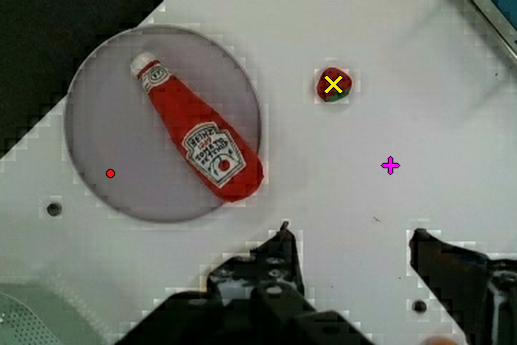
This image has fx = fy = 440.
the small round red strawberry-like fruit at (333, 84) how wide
38 mm
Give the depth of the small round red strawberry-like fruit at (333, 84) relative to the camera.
It's roughly 552 mm from the lens.
